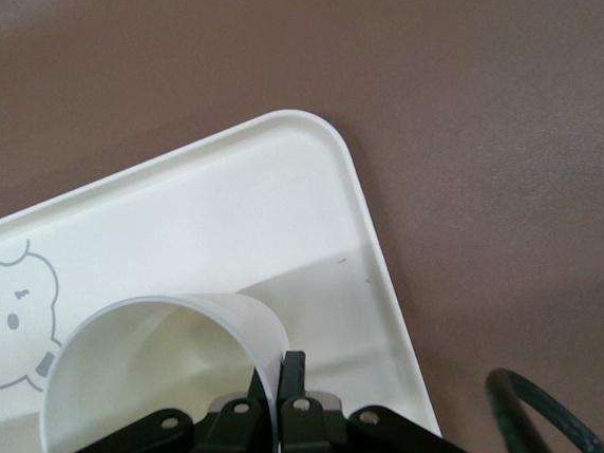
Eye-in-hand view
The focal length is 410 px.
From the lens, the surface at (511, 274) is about 19cm away.
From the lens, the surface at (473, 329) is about 20cm away.
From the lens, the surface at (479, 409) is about 19cm away.
